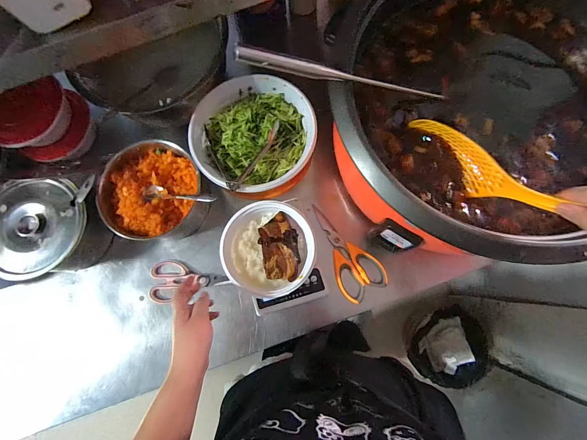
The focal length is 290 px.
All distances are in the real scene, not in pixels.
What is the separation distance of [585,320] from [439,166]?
83.6cm

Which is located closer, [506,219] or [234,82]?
[506,219]

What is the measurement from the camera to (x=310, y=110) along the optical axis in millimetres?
562

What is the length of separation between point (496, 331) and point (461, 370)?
8.76 inches

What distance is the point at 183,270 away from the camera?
1.976 feet

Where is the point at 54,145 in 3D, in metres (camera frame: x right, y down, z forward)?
(-0.486, -0.152, 0.590)

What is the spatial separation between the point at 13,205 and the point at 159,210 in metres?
0.272

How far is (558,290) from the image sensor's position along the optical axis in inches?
35.20

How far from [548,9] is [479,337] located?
3.607 feet

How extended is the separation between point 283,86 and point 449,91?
1.002ft

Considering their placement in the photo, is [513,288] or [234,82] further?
[513,288]

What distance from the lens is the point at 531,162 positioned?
44.5 centimetres

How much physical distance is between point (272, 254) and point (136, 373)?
379 millimetres

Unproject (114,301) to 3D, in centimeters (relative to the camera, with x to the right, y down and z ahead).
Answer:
(-38.6, 17.4, 62.4)

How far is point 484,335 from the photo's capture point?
1.138 meters

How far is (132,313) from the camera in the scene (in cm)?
60.9

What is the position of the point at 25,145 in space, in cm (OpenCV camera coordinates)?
(-51.1, -14.2, 55.4)

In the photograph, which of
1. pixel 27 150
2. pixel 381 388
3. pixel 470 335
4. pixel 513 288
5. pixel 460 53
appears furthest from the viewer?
pixel 470 335

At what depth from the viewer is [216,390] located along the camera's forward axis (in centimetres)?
66.7

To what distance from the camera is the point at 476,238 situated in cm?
35.5

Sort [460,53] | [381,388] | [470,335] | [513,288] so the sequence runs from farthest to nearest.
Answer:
[470,335]
[513,288]
[460,53]
[381,388]

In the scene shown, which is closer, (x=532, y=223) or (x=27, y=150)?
(x=532, y=223)

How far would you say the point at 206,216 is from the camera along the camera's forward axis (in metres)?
0.630
